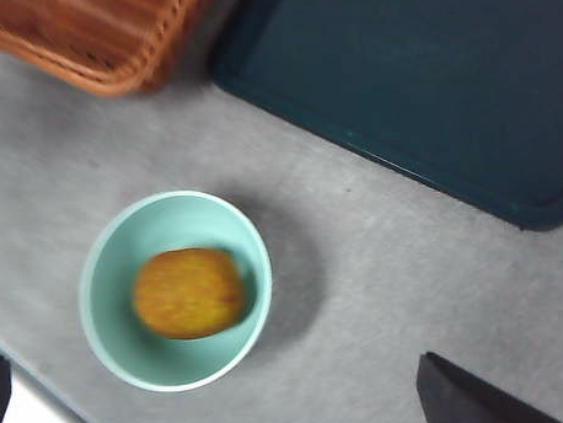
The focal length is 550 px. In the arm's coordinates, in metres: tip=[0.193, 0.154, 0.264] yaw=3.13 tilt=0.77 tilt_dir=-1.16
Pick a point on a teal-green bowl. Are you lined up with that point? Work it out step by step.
Teal-green bowl: pixel (106, 315)
Where the gripper would land if it went straight down: (355, 407)
Gap right in the picture ≈ -0.139 m
Gap up in the picture ≈ 0.051 m
Picture right, in the arm's axes = (cos(yaw), sin(yaw)) = (cos(3.13), sin(3.13)) = (-1.000, 0.012)
Picture up, in the arm's axes = (-sin(yaw), cos(yaw)) = (-0.012, -1.000)
Move = gap right × picture right + gap up × picture up = -0.139 × (-1.000, 0.012) + 0.051 × (-0.012, -1.000) = (0.138, -0.053) m
Target = tip + move = (0.193, 0.154) + (0.138, -0.053) = (0.331, 0.101) m
Distance to move = √(0.138² + (-0.053)²) = 0.148 m
Lined up (within 0.02 m)? 0.148 ≥ 0.02, so no
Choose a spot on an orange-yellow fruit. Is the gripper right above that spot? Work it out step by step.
Orange-yellow fruit: pixel (187, 293)
Where the gripper would land if it went straight down: (355, 407)
Gap right in the picture ≈ -0.090 m
Gap up in the picture ≈ 0.064 m
Picture right, in the arm's axes = (cos(yaw), sin(yaw)) = (cos(3.13), sin(3.13)) = (-1.000, 0.012)
Picture up, in the arm's axes = (-sin(yaw), cos(yaw)) = (-0.012, -1.000)
Move = gap right × picture right + gap up × picture up = -0.090 × (-1.000, 0.012) + 0.064 × (-0.012, -1.000) = (0.089, -0.065) m
Target = tip + move = (0.193, 0.154) + (0.089, -0.065) = (0.282, 0.089) m
Distance to move = √(0.089² + (-0.065)²) = 0.110 m
Lined up (within 0.02 m)? 0.110 ≥ 0.02, so no
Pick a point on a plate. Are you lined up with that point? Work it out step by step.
Plate: pixel (413, 69)
Where the gripper would land if it went straight down: (355, 407)
Gap right in the picture ≈ 0.053 m
Gap up in the picture ≈ 0.214 m
Picture right, in the arm's axes = (cos(yaw), sin(yaw)) = (cos(3.13), sin(3.13)) = (-1.000, 0.012)
Picture up, in the arm's axes = (-sin(yaw), cos(yaw)) = (-0.012, -1.000)
Move = gap right × picture right + gap up × picture up = 0.053 × (-1.000, 0.012) + 0.214 × (-0.012, -1.000) = (-0.056, -0.213) m
Target = tip + move = (0.193, 0.154) + (-0.056, -0.213) = (0.137, -0.059) m
Distance to move = √((-0.056)² + (-0.213)²) = 0.220 m
Lined up (within 0.02 m)? 0.220 ≥ 0.02, so no
